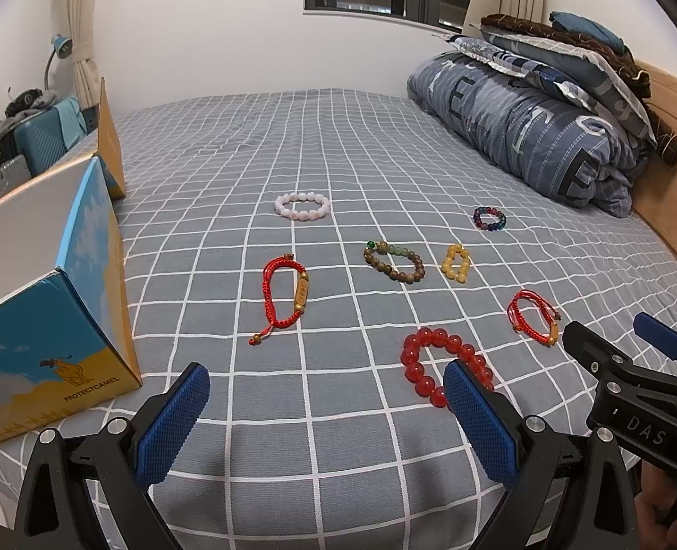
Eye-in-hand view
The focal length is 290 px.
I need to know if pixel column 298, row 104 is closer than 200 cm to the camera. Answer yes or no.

Yes

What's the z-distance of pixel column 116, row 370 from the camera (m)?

Roughly 0.144 m

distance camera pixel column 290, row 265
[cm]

Roughly 27.3 cm

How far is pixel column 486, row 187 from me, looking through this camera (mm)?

Roughly 507 mm

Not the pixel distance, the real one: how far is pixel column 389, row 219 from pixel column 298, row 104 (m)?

Roughly 0.814 m

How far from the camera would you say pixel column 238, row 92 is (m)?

Roughly 0.998 m

